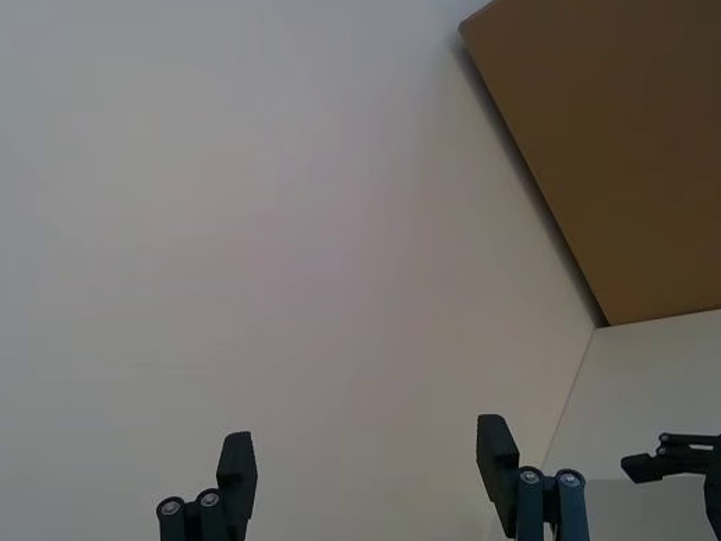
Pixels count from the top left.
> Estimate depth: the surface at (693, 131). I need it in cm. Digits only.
70.0
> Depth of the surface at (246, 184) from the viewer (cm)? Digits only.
47.5
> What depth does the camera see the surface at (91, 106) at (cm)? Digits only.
38.3
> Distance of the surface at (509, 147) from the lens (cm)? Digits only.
86.6
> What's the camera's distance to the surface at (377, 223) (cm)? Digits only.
59.9
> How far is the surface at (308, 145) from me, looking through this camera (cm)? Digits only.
53.8
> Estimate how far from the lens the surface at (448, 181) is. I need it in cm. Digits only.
71.9
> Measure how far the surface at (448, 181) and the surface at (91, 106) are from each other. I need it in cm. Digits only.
45.5
